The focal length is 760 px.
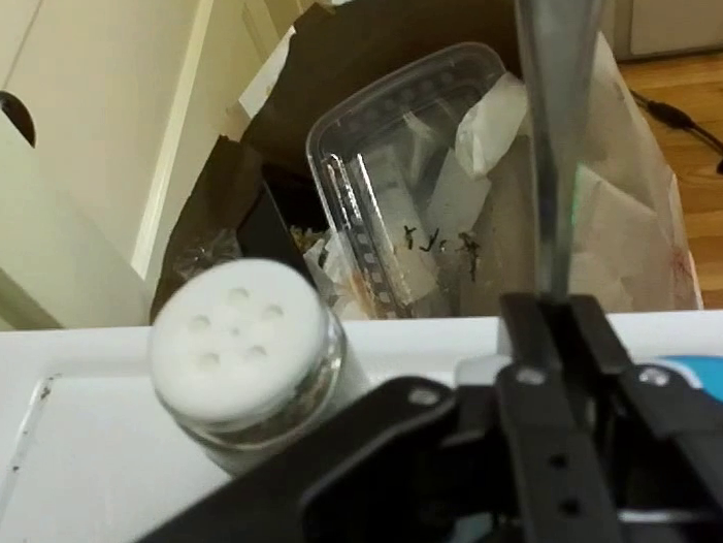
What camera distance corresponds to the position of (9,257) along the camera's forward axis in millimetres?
465

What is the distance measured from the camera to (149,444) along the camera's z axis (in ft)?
0.852

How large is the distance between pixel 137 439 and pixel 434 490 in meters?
0.166

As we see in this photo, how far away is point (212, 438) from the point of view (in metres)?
0.164

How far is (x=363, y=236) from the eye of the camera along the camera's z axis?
1.773 feet

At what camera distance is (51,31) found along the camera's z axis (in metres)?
0.753

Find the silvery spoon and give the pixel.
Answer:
[563,26]

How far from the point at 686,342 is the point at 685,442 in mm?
146

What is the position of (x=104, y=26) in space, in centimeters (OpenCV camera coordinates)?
(-28.4, -27.2, 85.8)

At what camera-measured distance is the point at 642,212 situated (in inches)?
19.55

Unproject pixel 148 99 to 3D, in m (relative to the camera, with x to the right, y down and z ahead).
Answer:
(-0.260, -0.211, 0.943)

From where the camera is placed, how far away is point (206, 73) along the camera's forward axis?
3.662ft

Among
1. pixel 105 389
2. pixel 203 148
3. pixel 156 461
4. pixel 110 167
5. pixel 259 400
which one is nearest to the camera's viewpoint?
pixel 259 400

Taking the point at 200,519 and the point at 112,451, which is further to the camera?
the point at 112,451

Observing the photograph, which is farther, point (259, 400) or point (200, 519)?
point (259, 400)

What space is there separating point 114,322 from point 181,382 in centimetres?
43.8

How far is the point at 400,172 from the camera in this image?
1.871 ft

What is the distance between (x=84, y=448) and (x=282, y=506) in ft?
0.628
